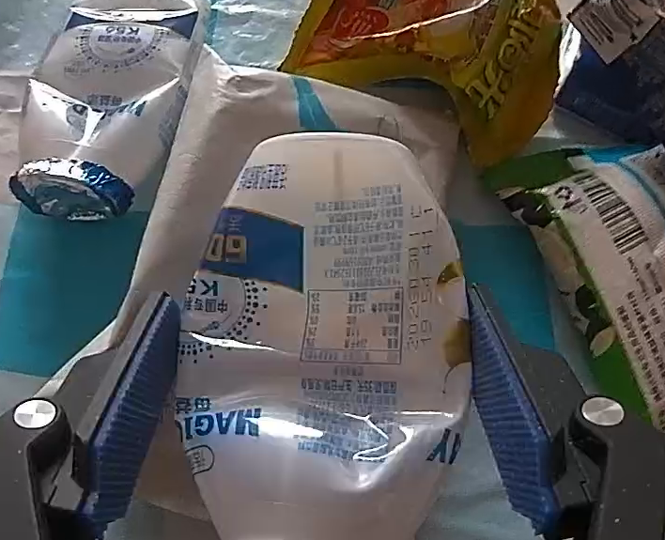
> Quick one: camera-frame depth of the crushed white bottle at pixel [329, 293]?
It's roughly 116 mm from the lens.
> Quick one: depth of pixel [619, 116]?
It's roughly 192 mm from the lens.
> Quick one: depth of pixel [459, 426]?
It's roughly 109 mm from the lens.
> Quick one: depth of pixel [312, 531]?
It's roughly 101 mm from the lens.
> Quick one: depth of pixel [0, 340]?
It's roughly 149 mm from the lens.
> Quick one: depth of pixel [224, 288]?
It's roughly 118 mm from the lens.
